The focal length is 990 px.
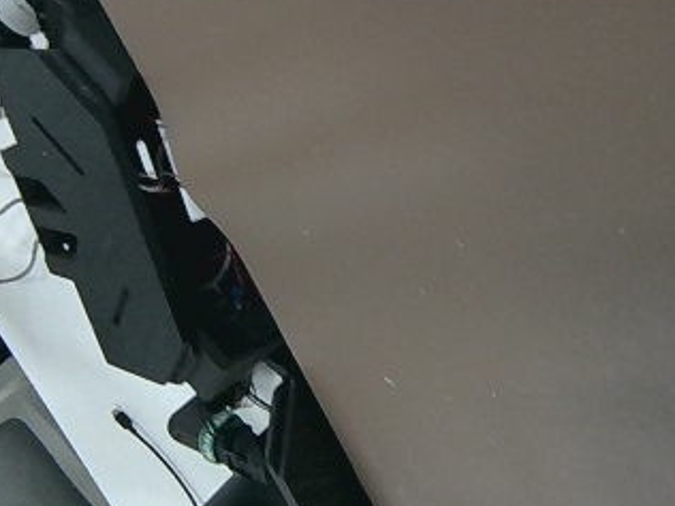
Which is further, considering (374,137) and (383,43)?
(374,137)

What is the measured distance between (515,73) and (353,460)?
34.6cm

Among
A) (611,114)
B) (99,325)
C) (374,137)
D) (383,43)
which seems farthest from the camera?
(99,325)

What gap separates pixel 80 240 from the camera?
0.696m

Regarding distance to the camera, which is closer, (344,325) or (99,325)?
(344,325)

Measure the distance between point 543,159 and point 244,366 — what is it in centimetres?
31.8

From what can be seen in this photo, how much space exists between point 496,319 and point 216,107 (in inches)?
7.66

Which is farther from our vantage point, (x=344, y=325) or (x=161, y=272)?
(x=161, y=272)

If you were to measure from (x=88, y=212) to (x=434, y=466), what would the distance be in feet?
0.916

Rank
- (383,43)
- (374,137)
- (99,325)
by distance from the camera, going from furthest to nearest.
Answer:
(99,325) > (374,137) > (383,43)

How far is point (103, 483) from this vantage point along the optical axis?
1.311m

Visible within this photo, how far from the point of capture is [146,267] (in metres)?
0.647

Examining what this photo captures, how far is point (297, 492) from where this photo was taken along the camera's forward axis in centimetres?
66.3

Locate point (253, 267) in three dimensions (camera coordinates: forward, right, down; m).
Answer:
(0.625, -0.053, 0.009)

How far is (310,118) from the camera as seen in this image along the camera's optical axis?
515 mm

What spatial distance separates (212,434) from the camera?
830 mm

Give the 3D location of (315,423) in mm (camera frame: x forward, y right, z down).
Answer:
(673, -15, 114)

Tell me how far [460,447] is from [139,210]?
0.244m

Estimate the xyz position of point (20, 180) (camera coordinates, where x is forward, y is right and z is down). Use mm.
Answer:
(721, -228, -53)

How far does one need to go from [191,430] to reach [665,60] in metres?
0.579

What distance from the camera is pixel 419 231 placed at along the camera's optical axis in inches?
20.21

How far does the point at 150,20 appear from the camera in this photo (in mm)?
549

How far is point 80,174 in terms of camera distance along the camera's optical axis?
645 millimetres
